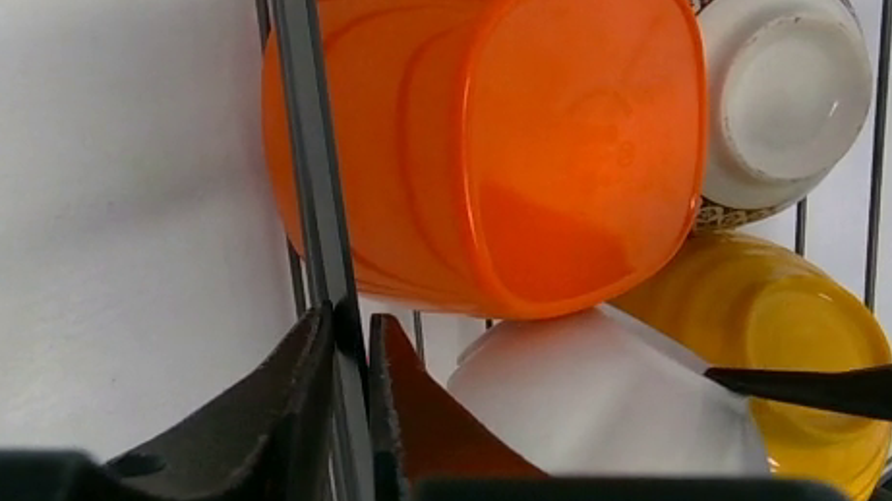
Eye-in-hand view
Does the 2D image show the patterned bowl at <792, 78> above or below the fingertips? Above
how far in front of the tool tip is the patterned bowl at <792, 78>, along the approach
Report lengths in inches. 4.2 inches
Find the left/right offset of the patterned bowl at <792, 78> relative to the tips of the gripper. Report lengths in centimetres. 13.1 centimetres to the right
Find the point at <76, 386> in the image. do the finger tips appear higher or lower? Higher
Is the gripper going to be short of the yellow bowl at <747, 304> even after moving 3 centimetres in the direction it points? Yes
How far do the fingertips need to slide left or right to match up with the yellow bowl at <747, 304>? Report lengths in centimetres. 12.3 centimetres to the right
